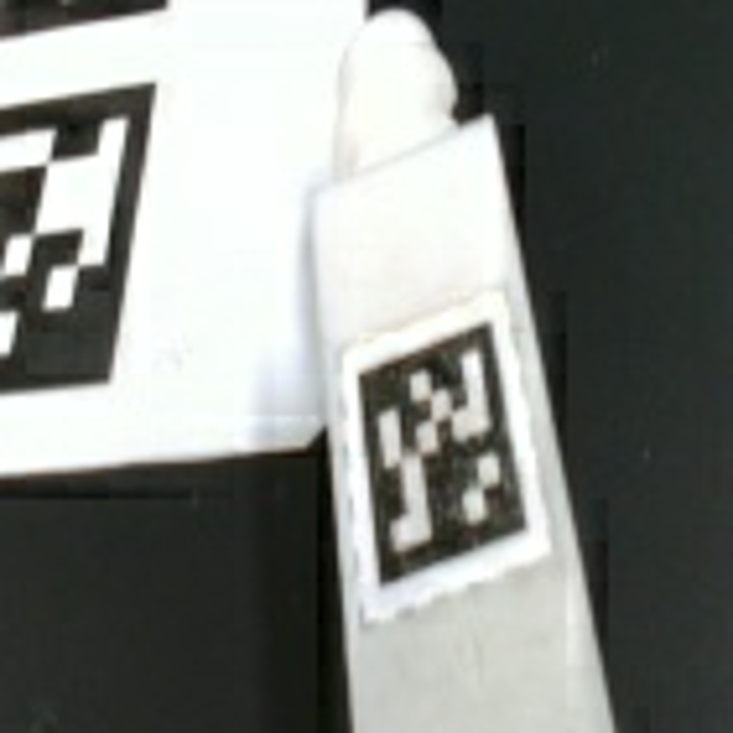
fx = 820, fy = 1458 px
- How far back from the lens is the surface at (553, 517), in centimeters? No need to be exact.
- I'd estimate 11 centimeters.
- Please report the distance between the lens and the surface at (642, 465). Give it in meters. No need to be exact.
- About 0.14 meters.
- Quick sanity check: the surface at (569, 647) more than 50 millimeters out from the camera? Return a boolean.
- true
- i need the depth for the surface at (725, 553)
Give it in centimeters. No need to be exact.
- I'd say 13 centimeters.
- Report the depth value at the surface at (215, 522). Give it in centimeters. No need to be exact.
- About 15 centimeters.
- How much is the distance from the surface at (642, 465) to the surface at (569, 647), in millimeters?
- Roughly 46 millimeters.
